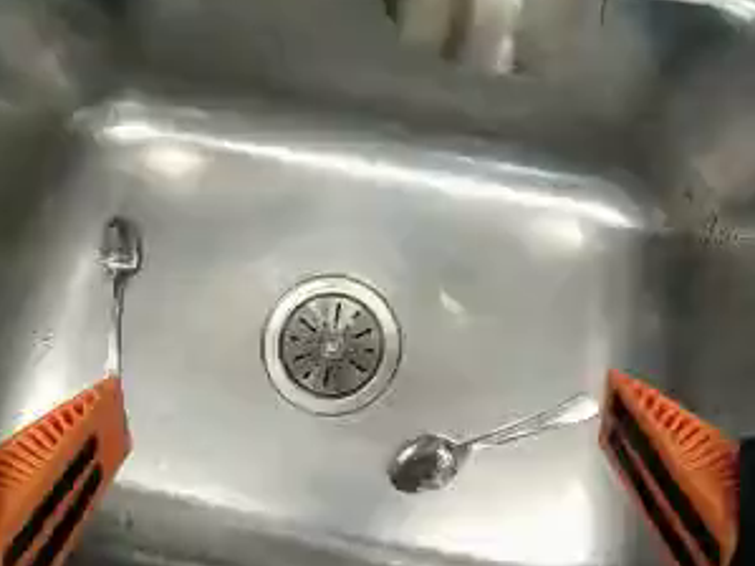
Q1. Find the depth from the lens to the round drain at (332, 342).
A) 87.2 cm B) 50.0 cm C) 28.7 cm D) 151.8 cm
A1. B) 50.0 cm

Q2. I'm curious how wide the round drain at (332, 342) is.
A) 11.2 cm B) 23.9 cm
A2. A) 11.2 cm

